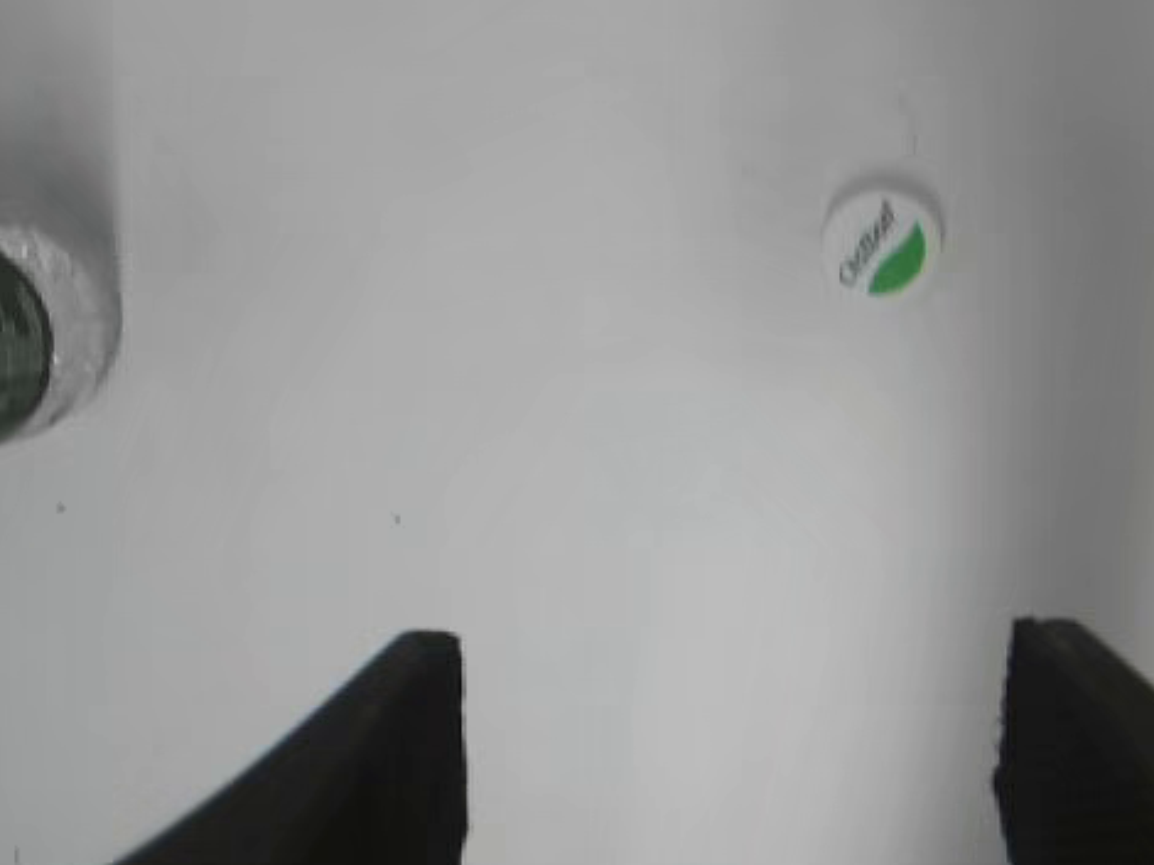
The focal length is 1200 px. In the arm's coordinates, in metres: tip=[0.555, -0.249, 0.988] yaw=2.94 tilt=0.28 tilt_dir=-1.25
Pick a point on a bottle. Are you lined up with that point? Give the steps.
Bottle: pixel (35, 305)
Spot straight below the gripper: (828, 415)
Error right in the picture: about -0.200 m
Error up in the picture: about 0.030 m
Picture right, in the arm's axes = (cos(yaw), sin(yaw)) = (cos(2.94), sin(2.94)) = (-0.980, 0.200)
Picture up, in the arm's axes = (-sin(yaw), cos(yaw)) = (-0.200, -0.980)
Move = error right * picture right + error up * picture up = -0.200 * (-0.980, 0.200) + 0.030 * (-0.200, -0.980) = (0.190, -0.069) m
Goal = tip + move = (0.555, -0.249) + (0.190, -0.069) = (0.745, -0.318) m
Distance to move = sqrt(0.190^2 + (-0.069)^2) = 0.202 m
Lined up (within 0.02 m)? 0.202 >= 0.02, so no
